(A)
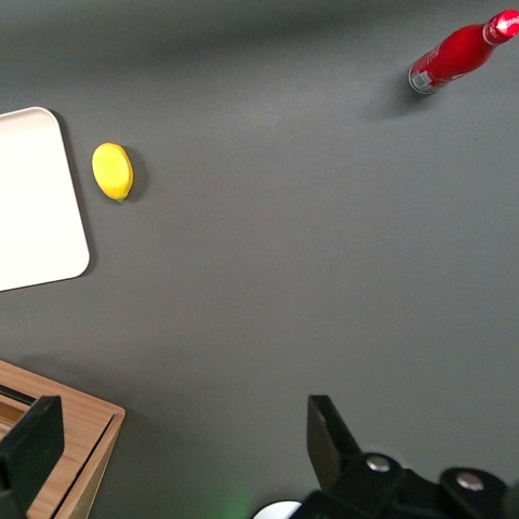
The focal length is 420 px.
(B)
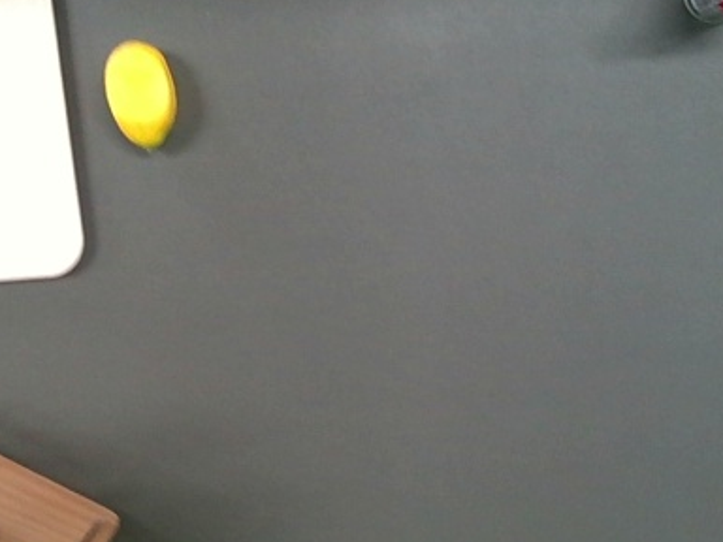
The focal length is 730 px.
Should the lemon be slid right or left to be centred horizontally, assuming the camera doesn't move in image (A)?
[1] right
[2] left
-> [1] right
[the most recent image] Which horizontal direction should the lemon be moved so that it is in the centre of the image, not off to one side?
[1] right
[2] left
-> [1] right
